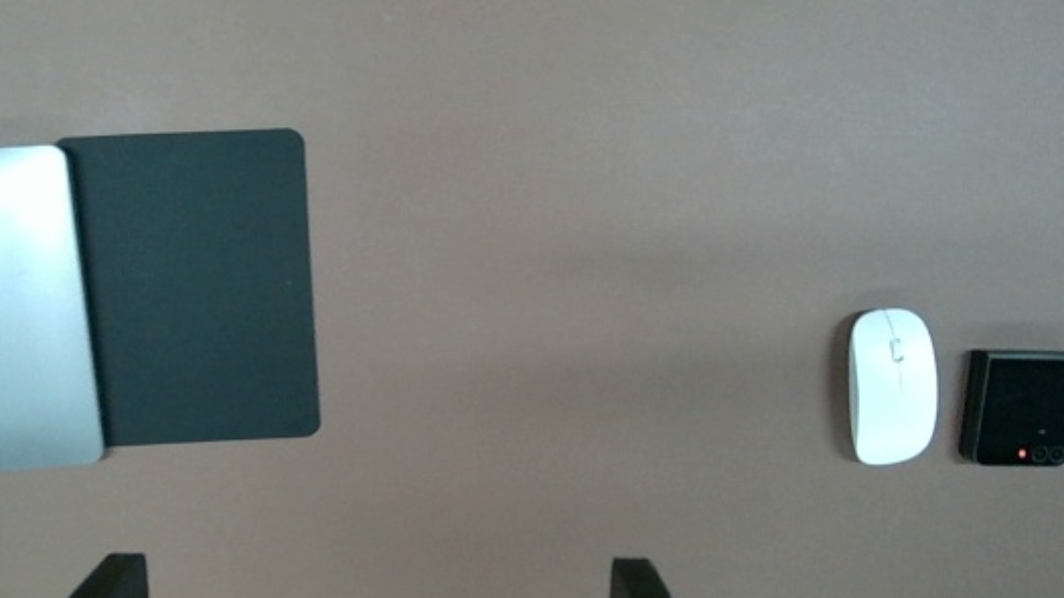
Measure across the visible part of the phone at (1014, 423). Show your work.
Real span: about 8.4 cm
Edges: (1014, 351), (1014, 465)
Span in the image = 465 - 351 = 114 px
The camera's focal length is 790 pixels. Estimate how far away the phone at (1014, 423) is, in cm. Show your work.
Depth = focal length * real span / span in the image = 790 * 8.4 / 114 = 58.2 cm
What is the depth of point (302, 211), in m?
0.519
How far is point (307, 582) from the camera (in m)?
0.556
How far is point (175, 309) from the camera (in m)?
0.522
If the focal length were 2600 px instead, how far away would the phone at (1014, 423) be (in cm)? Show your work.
Depth = focal length * real span / span in the image = 2600 * 8.4 / 114 = 191.6 cm
